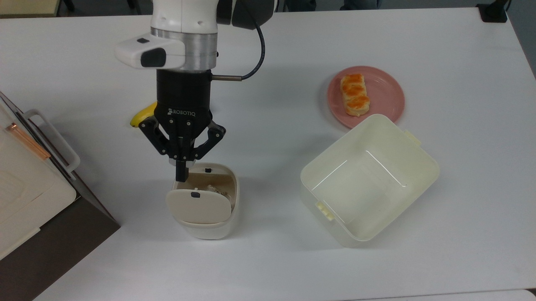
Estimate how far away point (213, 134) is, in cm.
55.1
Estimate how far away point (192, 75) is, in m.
0.533
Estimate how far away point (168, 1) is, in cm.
45.5
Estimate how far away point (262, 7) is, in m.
0.545
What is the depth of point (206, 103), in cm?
52.9
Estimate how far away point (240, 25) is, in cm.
57.5
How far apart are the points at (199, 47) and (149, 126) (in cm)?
14.9
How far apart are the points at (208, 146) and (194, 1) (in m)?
0.202
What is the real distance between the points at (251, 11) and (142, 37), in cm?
16.3
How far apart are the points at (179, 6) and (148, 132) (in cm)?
19.2
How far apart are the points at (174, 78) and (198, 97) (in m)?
0.040
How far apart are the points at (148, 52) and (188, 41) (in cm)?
5.1
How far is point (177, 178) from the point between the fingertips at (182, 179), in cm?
1.3
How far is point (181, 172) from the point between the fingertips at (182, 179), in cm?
2.1
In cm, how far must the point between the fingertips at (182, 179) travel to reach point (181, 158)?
3.8
